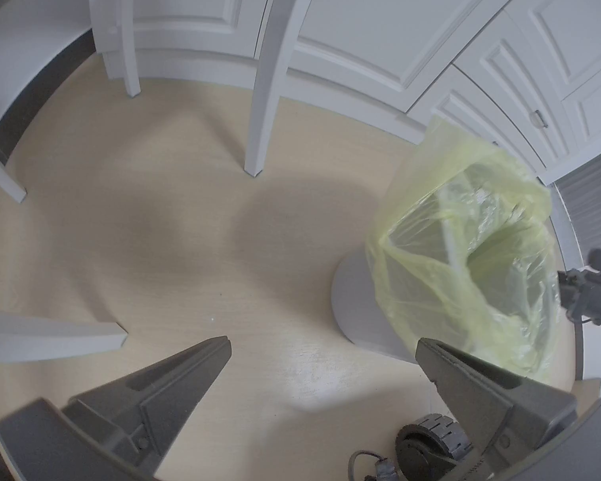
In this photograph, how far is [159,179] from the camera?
0.984ft

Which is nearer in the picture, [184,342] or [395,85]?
[184,342]

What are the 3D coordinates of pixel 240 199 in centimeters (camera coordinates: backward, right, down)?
(-33.0, -9.9, -6.6)

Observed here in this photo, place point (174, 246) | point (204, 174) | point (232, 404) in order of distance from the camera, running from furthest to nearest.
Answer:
point (204, 174), point (174, 246), point (232, 404)

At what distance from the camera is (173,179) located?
12.09 inches

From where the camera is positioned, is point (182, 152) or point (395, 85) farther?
point (395, 85)

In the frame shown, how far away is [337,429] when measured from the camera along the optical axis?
0.24 meters

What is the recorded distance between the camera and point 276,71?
0.18 meters

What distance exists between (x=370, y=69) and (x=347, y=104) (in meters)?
0.11

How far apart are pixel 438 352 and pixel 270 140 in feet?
1.40

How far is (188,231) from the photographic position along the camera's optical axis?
0.949 feet

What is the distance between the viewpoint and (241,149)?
36.4 cm

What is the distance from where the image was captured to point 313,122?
1.479 ft

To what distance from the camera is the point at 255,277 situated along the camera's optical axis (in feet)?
0.97

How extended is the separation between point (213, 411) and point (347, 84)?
25.96 inches

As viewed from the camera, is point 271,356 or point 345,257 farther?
point 345,257

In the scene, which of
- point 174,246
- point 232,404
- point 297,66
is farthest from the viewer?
point 297,66

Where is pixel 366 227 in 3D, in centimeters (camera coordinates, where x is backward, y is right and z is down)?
(-38.7, 12.7, -2.5)

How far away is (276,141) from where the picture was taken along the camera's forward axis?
0.40 m

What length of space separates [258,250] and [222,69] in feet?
1.39

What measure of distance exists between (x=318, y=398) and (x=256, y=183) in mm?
358

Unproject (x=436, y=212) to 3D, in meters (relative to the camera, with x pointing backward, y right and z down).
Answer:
(-0.113, 0.086, -0.018)

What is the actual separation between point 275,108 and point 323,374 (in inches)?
14.79
